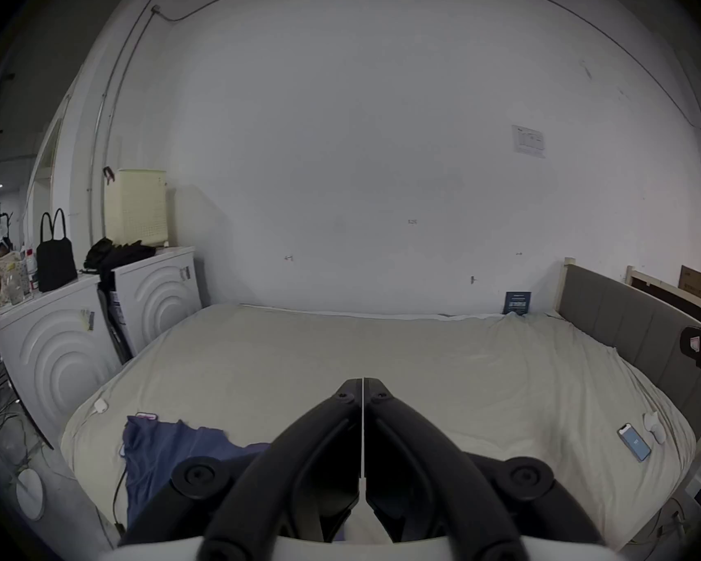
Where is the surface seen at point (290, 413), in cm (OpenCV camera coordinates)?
(-15.4, 33.3, 51.0)

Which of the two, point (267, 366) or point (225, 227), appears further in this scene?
point (225, 227)

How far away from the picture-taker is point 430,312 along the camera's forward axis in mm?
1175

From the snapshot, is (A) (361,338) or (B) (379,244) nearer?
(A) (361,338)

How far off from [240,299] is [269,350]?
0.69 metres

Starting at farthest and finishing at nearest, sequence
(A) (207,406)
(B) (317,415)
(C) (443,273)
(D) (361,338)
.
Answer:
(C) (443,273)
(D) (361,338)
(A) (207,406)
(B) (317,415)

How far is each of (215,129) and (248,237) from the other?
74.8 cm

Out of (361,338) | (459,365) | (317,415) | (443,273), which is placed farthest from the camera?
(443,273)

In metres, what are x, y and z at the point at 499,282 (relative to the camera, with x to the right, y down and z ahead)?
(0.795, 0.009, 1.074)

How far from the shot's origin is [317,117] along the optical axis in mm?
1000

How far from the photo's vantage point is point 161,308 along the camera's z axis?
93.7cm

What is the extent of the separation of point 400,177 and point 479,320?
2.579 ft

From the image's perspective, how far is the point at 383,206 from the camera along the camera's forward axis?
1.08 metres

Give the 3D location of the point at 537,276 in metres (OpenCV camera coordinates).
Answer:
(1.040, -0.022, 1.024)

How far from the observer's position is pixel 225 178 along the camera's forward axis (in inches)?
45.57

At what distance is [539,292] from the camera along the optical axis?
1.04 meters

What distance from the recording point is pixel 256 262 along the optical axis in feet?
4.12

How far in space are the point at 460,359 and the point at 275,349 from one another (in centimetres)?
65.5

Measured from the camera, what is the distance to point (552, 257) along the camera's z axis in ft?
3.22

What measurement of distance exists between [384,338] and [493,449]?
575 mm

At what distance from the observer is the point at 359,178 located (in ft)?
3.47

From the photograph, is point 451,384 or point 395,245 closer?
point 451,384

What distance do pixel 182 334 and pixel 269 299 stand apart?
554 mm
